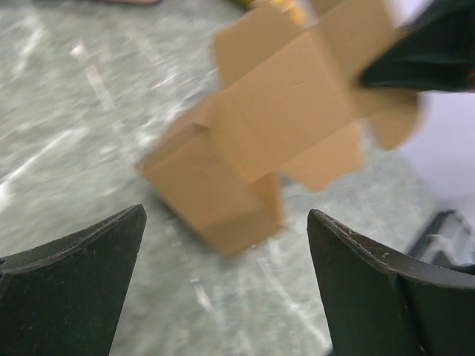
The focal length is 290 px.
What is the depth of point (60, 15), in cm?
33.6
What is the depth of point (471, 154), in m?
0.61
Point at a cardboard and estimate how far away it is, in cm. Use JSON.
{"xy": [284, 114], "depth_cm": 28.8}
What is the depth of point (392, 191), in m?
0.55
